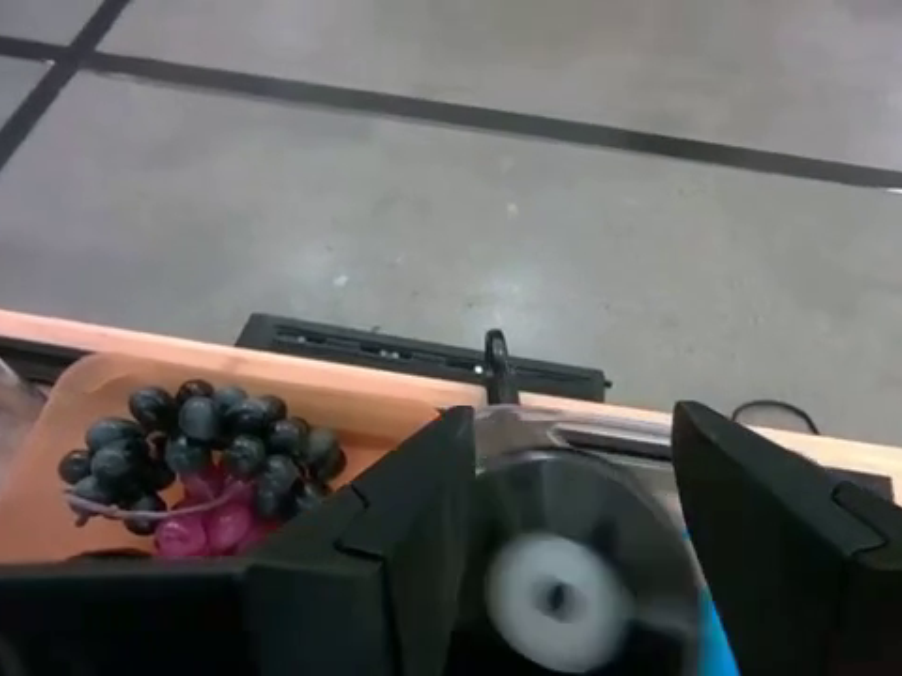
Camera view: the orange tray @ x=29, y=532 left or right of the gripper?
Left
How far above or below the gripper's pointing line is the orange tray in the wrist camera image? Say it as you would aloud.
Down: twelve centimetres
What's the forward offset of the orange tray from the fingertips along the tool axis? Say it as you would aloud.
Twelve centimetres
